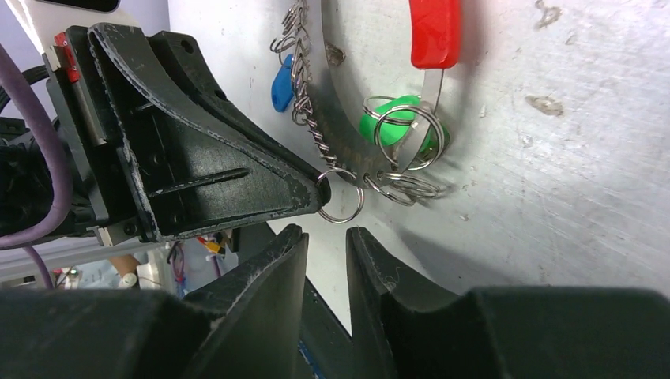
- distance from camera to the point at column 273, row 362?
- Approx. 80 mm
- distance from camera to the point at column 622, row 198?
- Approx. 83 mm
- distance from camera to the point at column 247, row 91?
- Approx. 292 mm
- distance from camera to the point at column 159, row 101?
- Approx. 146 mm
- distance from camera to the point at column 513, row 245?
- Approx. 109 mm
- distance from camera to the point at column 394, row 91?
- Approx. 144 mm
